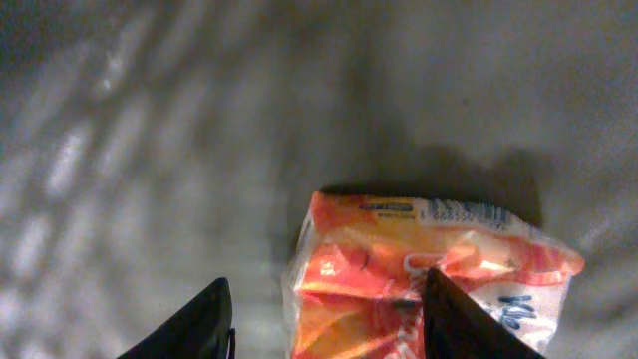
How much lateral travel brings the tool tip in line with the packet (centimeters)? right 1.5 cm
Estimate the camera's range to the packet. [centimeters] ~8.3 cm
The packet - up or down from the gripper axis in the wrist image? up
